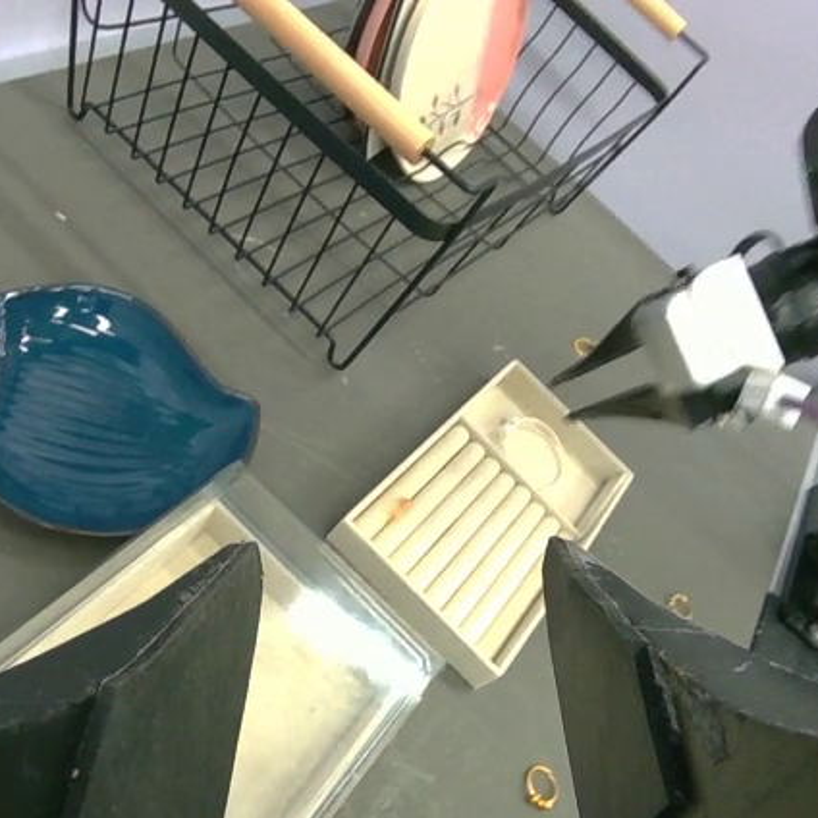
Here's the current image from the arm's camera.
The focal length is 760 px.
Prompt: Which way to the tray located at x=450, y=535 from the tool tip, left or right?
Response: Right, no doubt.

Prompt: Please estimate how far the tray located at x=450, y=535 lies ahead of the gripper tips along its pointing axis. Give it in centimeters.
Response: Approx. 20.5 centimeters.

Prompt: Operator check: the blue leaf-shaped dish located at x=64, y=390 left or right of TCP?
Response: It's left for the blue leaf-shaped dish located at x=64, y=390.

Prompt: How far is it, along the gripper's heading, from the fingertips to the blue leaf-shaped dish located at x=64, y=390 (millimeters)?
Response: The blue leaf-shaped dish located at x=64, y=390: 224 millimeters.

